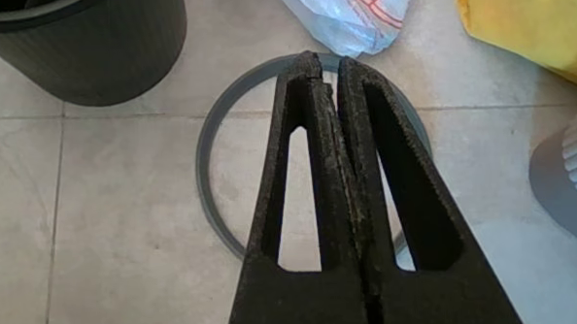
Input: How far from the camera would you say pixel (x=380, y=9) is, in centimeters?
Output: That's 67.5 cm.
Input: Please report the distance between the lens and pixel (x=63, y=115). (in centimeters)
Output: 69.1 cm from the camera.
Input: Now find how far pixel (x=554, y=87) is from pixel (x=503, y=15). (in centimeters)
Output: Best guess: 12.0 cm.
